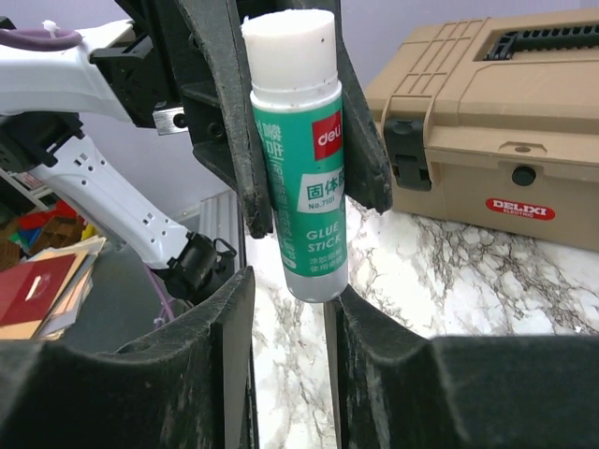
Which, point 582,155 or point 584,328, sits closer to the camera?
point 582,155

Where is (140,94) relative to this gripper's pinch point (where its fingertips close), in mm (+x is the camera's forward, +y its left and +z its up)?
(94, 102, 108)

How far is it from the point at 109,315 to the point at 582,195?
30.38 inches

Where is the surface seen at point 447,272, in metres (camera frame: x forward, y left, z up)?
(0.514, -0.205, -0.064)

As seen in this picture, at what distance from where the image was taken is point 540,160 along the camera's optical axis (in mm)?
363

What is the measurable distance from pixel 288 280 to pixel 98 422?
65 mm

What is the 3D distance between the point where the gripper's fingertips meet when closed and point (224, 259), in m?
0.533

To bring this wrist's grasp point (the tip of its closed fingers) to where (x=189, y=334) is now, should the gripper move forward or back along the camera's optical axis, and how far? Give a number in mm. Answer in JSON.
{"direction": "back", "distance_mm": 68}

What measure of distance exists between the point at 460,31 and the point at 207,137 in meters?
0.503

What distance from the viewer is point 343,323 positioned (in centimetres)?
8.8

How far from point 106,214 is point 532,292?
0.540m

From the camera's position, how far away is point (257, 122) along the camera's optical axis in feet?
0.251

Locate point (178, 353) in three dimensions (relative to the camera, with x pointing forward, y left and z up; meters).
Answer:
(0.066, 0.023, -0.023)

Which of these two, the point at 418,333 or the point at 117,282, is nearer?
the point at 418,333

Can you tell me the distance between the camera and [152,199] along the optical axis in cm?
82.2

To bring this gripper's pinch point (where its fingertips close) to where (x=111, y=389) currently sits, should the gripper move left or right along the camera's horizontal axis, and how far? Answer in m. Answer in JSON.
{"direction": "left", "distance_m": 0.018}

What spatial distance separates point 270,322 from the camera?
567 millimetres

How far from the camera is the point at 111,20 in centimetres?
56.8

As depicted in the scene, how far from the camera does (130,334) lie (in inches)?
25.69

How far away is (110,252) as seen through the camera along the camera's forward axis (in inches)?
33.40

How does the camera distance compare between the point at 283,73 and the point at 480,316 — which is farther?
the point at 480,316

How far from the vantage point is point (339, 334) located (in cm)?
8.7

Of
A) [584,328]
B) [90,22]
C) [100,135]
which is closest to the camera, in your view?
[584,328]

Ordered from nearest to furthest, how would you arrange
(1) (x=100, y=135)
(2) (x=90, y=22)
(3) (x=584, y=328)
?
(3) (x=584, y=328), (2) (x=90, y=22), (1) (x=100, y=135)

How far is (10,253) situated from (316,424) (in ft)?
8.162

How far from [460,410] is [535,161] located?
41.3 centimetres

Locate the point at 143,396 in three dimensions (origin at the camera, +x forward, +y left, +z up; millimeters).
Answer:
(50, 22, -23)
